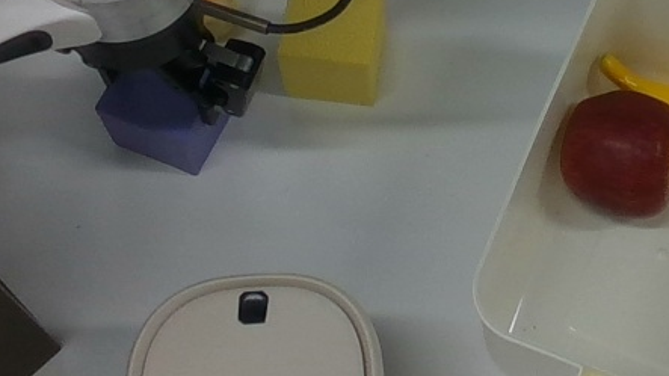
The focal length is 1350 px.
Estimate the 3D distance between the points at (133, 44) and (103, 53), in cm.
2.5
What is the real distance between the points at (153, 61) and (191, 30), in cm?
2.6
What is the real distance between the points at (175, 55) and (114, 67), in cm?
3.3
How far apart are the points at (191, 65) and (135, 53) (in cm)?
5.6
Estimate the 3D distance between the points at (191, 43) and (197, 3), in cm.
2.4
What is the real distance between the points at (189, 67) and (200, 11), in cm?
4.4
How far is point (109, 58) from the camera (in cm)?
71.6
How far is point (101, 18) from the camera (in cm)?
65.2
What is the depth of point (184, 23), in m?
0.716
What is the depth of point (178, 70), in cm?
77.5
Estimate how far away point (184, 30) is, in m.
0.720
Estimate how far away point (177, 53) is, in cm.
73.3
